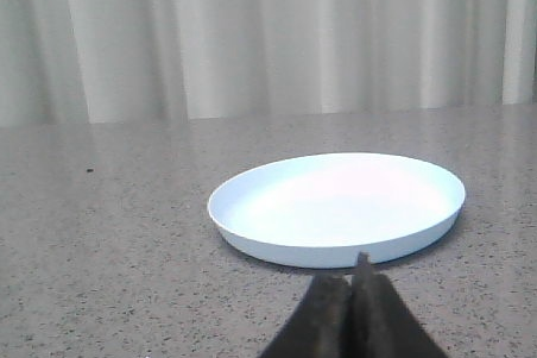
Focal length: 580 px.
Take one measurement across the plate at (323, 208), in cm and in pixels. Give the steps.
True size: about 17.4 cm
Edge pixels: (212, 218), (462, 202)
Size in pixels = sqrt((462 - 212)^2 + (218 - 202)^2) = 251 px
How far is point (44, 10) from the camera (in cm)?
73.6
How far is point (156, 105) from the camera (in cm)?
77.5
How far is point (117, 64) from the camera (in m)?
0.746
